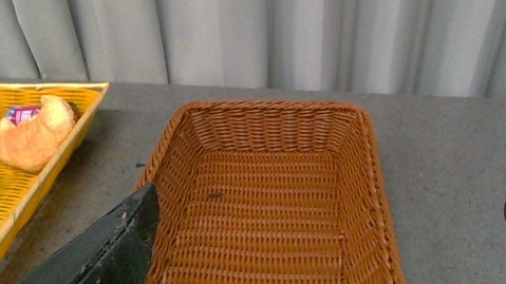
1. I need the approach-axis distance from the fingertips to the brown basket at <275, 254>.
8.0 inches
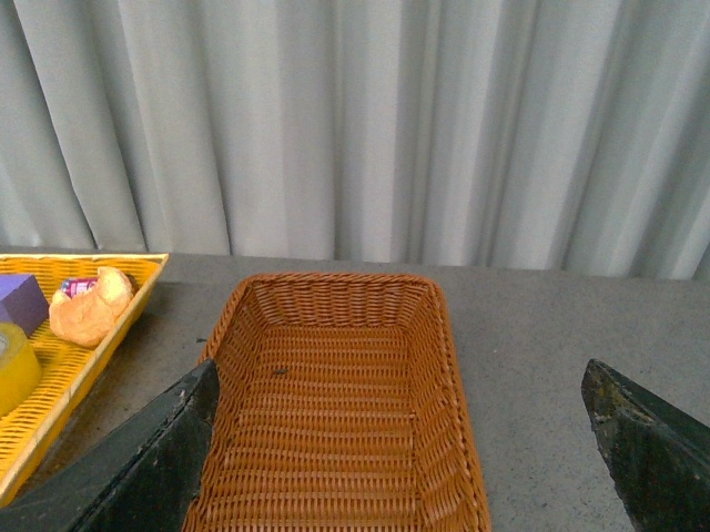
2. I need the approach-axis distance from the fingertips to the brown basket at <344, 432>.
8.1 inches
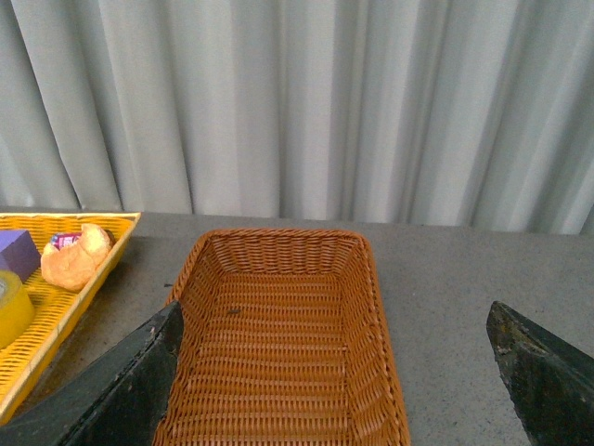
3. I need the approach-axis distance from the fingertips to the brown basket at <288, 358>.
8.4 inches
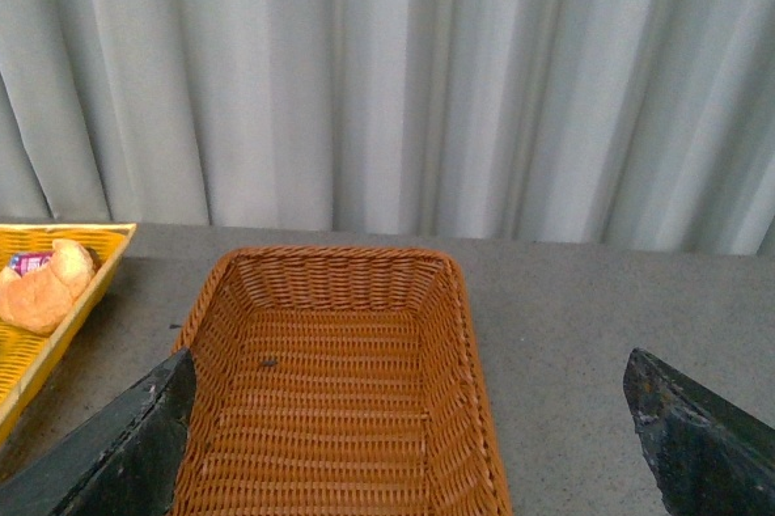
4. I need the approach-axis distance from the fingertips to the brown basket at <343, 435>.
8.1 inches
